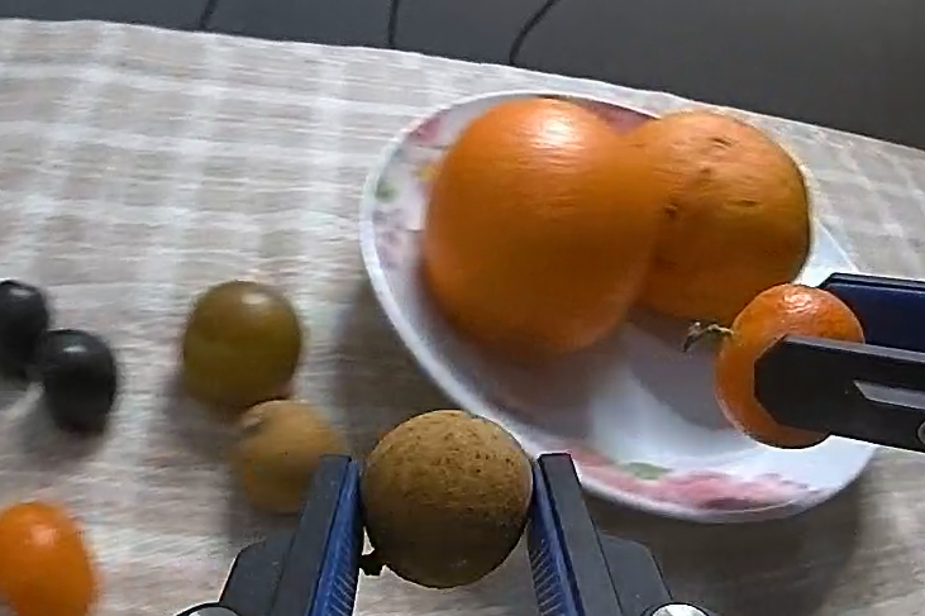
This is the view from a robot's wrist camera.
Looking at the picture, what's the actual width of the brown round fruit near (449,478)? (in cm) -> 2.4 cm
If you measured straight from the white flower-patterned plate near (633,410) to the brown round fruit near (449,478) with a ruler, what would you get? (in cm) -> 13.2 cm
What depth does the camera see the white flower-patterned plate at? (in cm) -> 22.5 cm
